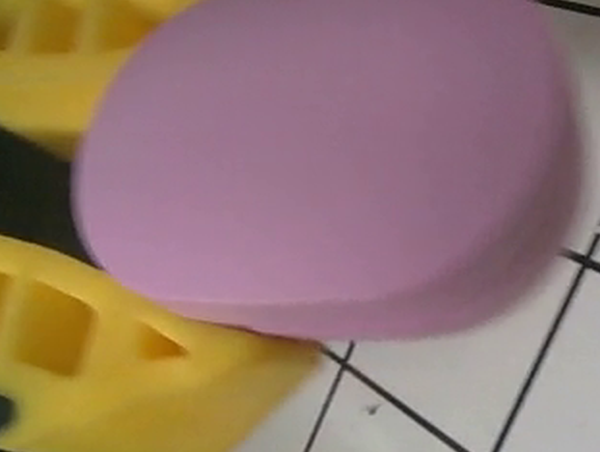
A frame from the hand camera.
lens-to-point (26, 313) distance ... 10.0cm
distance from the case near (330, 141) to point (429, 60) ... 1.2cm
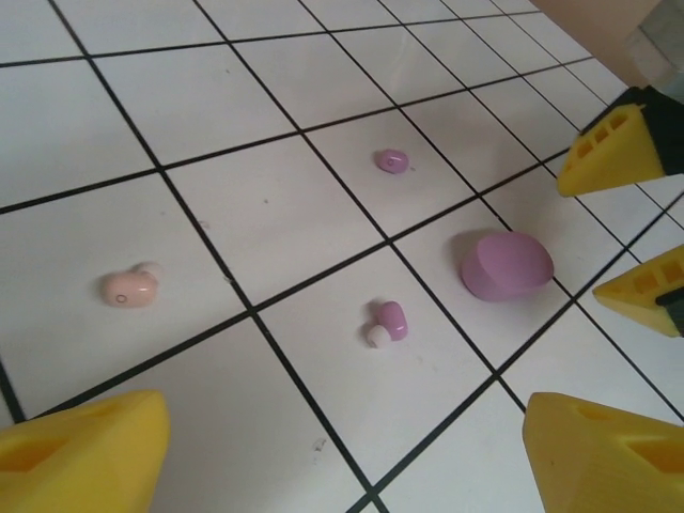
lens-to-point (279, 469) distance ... 17.8cm
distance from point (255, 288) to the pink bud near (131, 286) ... 5.8cm
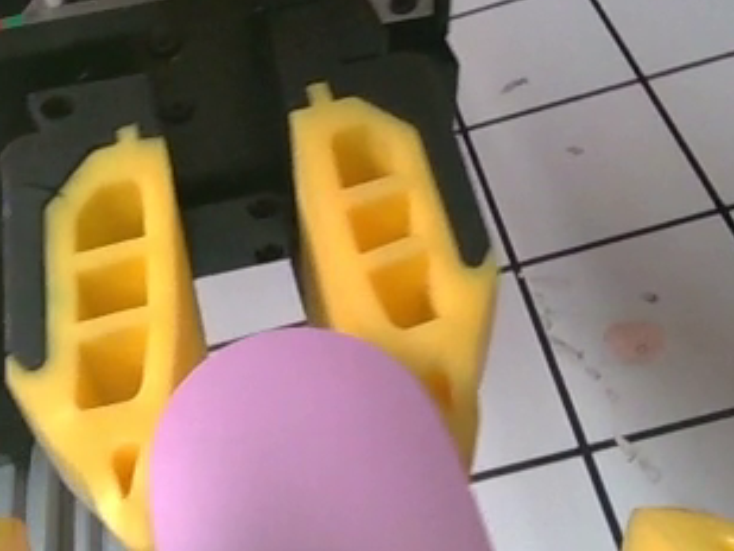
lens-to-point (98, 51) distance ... 15.7cm
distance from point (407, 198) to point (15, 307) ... 6.2cm
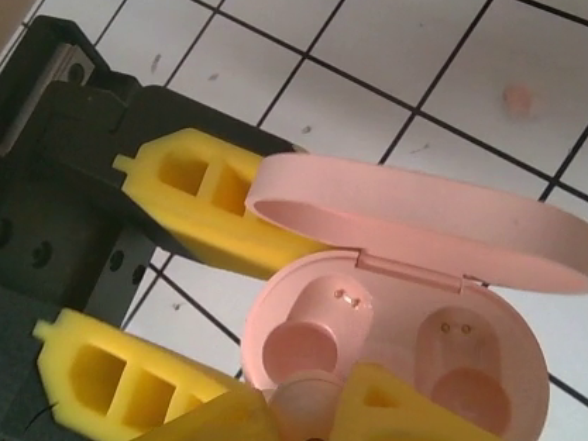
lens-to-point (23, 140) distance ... 12.2cm
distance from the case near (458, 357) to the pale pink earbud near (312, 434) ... 4.2cm
